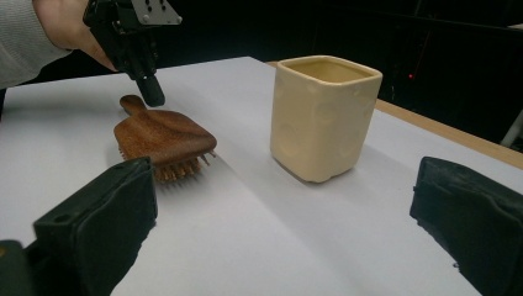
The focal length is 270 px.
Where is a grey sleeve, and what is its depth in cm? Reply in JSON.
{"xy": [27, 51], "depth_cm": 32.5}
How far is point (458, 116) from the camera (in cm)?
141.4
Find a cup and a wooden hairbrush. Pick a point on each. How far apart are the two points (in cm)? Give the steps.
Cup: pixel (326, 85), depth: about 21.5 cm
Wooden hairbrush: pixel (158, 133), depth: about 25.6 cm
Gap in the image plane: about 15.5 cm
Depth gap = 25.6 - 21.5 = 4.1 cm
Straight-line distance = sqrt(gap in the image plane^2 + depth gap^2) = sqrt(15.5^2 + 4.1^2) = 16.0 cm
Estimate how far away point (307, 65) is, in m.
0.286
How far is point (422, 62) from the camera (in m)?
1.719
